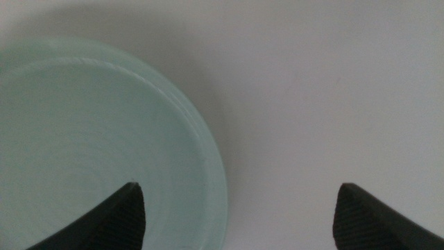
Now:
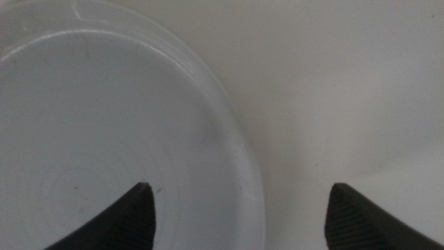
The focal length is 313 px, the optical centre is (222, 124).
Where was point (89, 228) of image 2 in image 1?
on the gripper
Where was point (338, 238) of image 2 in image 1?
on the gripper
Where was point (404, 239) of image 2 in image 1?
on the gripper
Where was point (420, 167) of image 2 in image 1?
out of view
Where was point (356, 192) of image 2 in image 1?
on the gripper
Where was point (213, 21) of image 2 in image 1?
out of view
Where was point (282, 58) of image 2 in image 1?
out of view
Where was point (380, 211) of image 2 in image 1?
on the gripper
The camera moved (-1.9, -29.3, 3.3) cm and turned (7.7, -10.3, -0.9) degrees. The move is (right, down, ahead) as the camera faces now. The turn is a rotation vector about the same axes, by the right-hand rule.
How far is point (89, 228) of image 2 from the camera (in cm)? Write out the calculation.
In image 1: it moves with the camera, so can't triangulate
Depth ≈ 8.4 cm
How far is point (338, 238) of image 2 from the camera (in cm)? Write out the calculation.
In image 1: it moves with the camera, so can't triangulate
Depth ≈ 10.7 cm
